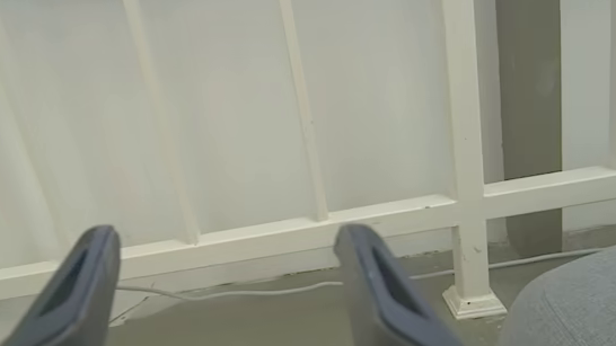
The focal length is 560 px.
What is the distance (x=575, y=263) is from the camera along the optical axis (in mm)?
493

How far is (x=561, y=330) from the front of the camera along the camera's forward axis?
42.9 centimetres

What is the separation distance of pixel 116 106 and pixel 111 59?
8.3cm

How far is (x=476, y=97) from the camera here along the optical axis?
753 mm

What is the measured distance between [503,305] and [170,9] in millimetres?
698

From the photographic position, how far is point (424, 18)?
0.963 meters

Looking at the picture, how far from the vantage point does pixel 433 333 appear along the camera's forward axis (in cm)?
8.4

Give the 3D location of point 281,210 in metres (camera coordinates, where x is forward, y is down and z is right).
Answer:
(1.046, 0.071, -0.051)

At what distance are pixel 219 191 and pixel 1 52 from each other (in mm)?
464

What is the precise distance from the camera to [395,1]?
952mm

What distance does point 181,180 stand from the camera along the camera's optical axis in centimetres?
76.5

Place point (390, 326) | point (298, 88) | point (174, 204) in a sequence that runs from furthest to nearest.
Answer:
point (174, 204)
point (298, 88)
point (390, 326)

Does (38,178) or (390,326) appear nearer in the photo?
(390,326)

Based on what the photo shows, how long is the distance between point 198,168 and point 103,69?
0.806 ft

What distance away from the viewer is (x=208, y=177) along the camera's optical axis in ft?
3.334

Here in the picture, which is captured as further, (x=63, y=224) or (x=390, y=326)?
(x=63, y=224)

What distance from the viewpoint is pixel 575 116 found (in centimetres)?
96.1

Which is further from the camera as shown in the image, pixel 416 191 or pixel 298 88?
pixel 416 191

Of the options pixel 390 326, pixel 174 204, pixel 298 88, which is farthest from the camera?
pixel 174 204

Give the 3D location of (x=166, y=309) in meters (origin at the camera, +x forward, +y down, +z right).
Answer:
(0.976, 0.251, -0.258)

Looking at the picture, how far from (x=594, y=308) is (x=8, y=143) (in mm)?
840

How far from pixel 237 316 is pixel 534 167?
0.557 metres

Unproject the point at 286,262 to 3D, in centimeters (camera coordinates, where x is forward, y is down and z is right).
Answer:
(103.1, 16.7, -4.2)
